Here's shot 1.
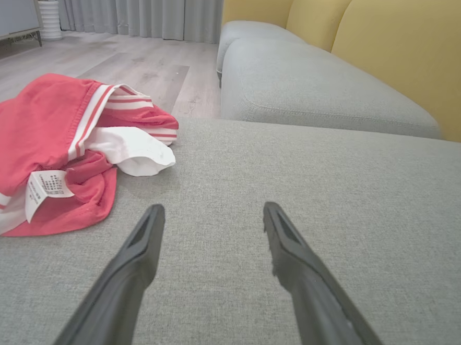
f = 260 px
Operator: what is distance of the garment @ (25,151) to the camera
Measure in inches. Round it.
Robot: 8 in
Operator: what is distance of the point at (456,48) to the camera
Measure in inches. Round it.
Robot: 30 in
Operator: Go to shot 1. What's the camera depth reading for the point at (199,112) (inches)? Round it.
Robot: 57 in
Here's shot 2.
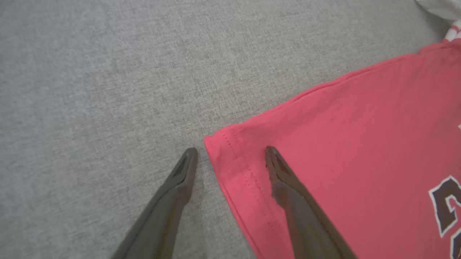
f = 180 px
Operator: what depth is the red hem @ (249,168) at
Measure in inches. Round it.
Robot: 4 in
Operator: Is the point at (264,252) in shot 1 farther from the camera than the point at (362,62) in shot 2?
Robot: Yes
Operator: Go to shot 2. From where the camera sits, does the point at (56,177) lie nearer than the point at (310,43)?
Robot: Yes
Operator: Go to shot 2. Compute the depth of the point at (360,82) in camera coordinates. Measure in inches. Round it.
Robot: 5 in
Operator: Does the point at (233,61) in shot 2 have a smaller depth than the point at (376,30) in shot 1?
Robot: Yes
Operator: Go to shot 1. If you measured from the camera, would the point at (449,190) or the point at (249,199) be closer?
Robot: The point at (249,199)
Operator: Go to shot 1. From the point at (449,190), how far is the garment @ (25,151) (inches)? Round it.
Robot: 18 in
